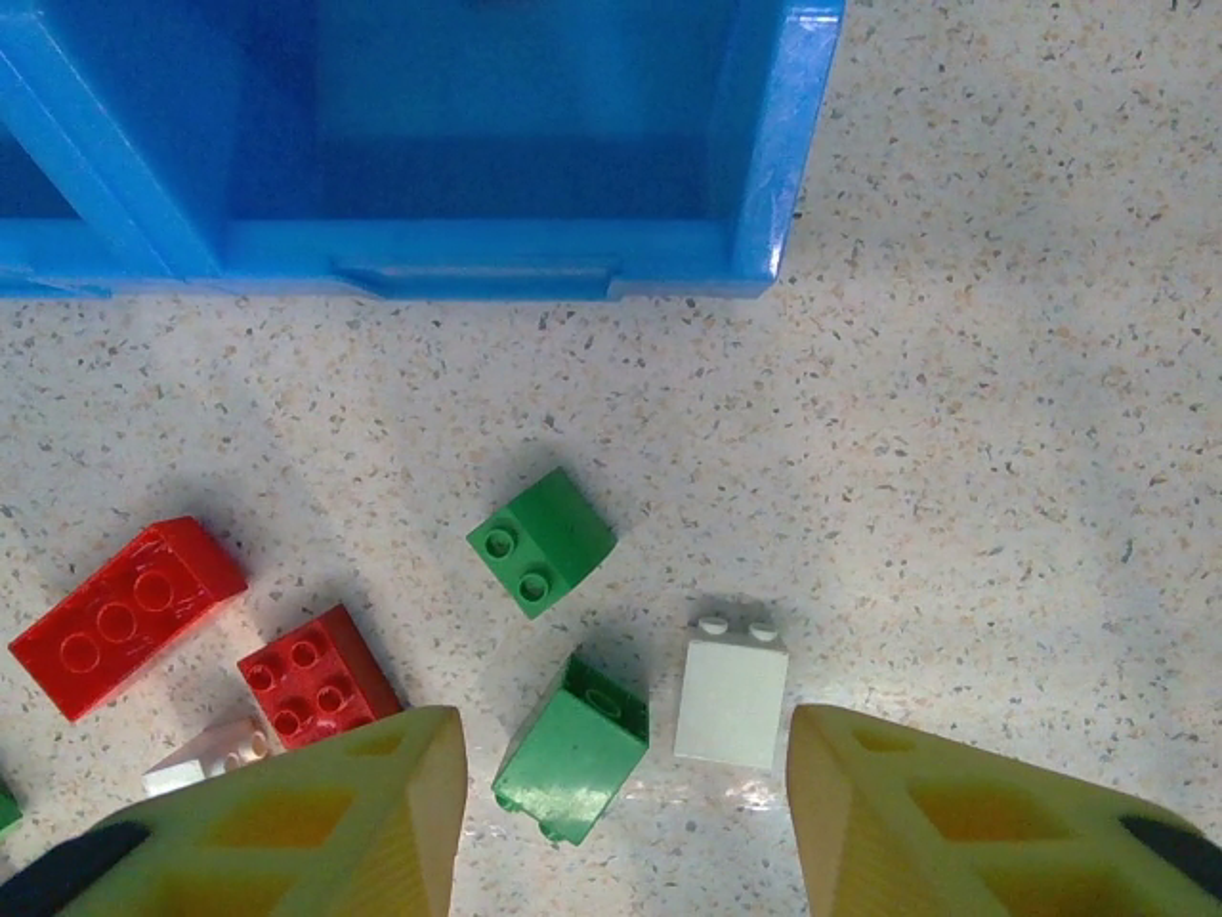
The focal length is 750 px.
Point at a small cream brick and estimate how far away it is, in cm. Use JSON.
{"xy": [730, 698], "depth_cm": 23.2}
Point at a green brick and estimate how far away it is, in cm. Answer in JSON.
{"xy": [575, 751], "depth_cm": 21.8}
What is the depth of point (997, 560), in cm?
24.1
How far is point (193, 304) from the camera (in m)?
0.246
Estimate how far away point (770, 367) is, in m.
0.240
